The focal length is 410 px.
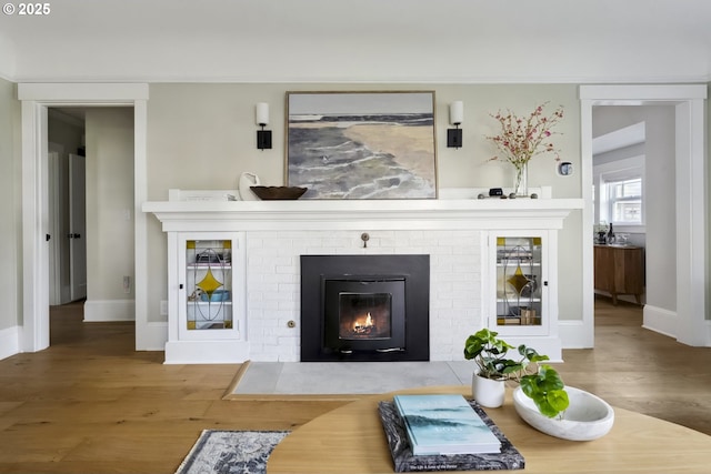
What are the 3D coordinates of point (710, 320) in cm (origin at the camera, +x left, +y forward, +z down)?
(-291, 336, 68)

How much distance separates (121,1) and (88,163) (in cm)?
220

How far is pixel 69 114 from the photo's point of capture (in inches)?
203

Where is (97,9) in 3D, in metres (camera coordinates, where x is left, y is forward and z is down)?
(1.75, 2.78, -1.55)

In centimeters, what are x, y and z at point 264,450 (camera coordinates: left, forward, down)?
(39, 177, 92)

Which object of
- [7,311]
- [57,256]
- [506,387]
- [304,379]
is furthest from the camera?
[57,256]

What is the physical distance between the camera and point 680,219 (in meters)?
3.43

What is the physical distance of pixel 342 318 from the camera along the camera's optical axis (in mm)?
2982

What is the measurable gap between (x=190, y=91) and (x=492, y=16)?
92.2 inches

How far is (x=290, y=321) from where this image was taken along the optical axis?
2998 millimetres

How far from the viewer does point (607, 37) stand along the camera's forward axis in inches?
126

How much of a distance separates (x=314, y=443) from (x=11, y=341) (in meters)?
3.35

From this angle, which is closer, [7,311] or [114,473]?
[114,473]

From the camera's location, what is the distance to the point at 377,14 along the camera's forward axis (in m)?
2.88

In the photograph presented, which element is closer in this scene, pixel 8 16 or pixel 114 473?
pixel 114 473

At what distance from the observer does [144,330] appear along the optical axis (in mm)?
3256

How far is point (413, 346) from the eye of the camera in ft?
9.77

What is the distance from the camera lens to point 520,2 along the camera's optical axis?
2.73m

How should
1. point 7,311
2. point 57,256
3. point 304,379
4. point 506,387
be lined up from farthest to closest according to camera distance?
point 57,256 → point 7,311 → point 304,379 → point 506,387

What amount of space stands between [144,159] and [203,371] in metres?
1.72

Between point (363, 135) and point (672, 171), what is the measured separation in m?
2.84

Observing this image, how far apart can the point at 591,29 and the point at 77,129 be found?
6.12 meters

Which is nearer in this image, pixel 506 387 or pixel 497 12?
pixel 506 387
